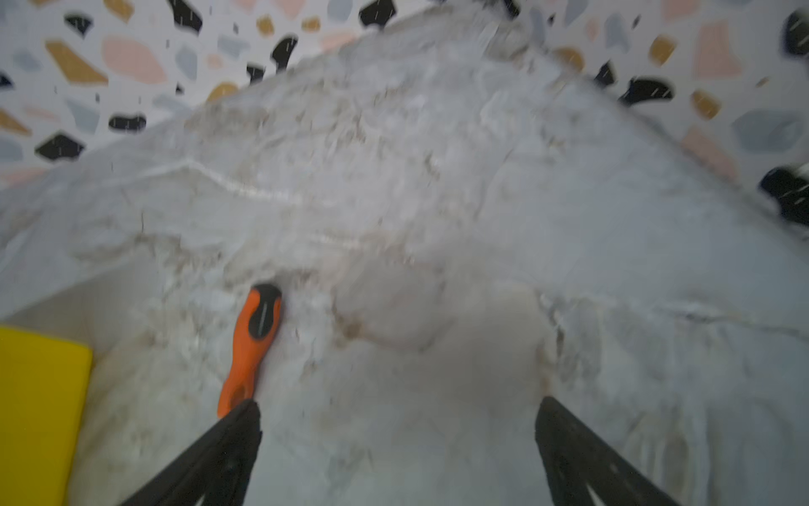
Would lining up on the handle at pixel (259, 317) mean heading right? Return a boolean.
False
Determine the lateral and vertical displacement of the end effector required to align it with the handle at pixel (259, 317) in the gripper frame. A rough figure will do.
Left: 10cm, down: 4cm.
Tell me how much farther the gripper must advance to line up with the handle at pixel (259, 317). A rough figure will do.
9cm.
